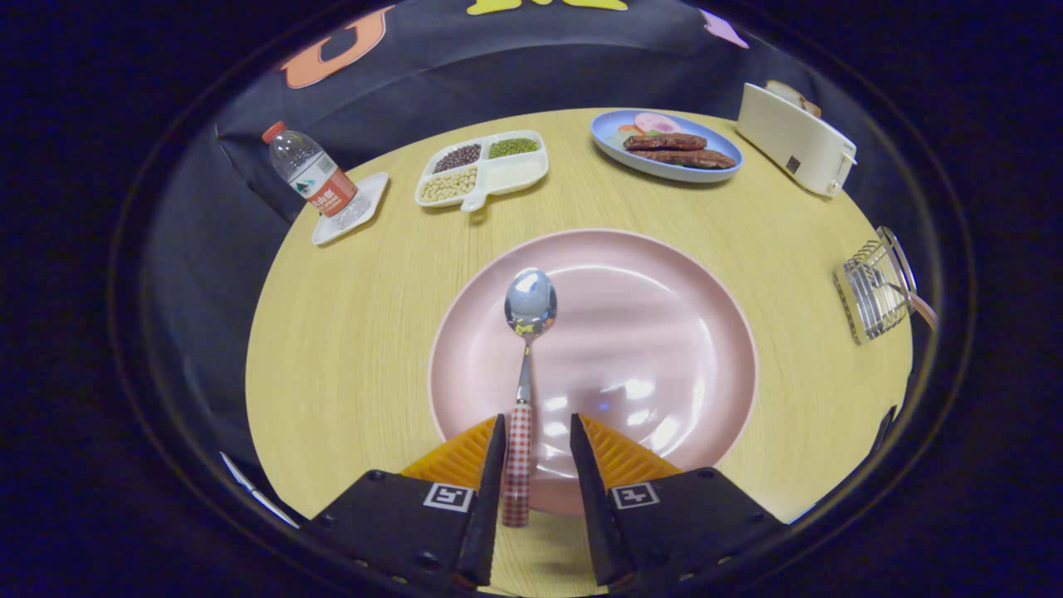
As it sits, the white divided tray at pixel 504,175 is 26 millimetres tall.
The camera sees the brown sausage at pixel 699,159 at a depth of 213 millimetres.
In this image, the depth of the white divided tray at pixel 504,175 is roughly 262 millimetres.
